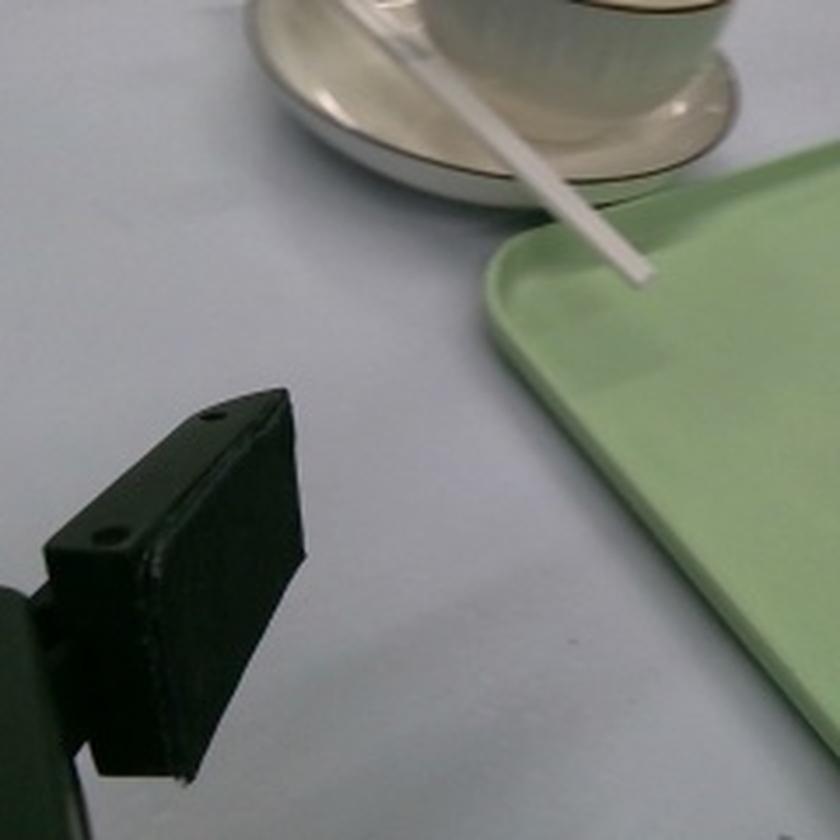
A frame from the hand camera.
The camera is 16 cm above the table.
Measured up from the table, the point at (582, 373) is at 0 cm.
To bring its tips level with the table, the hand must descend 8 cm.
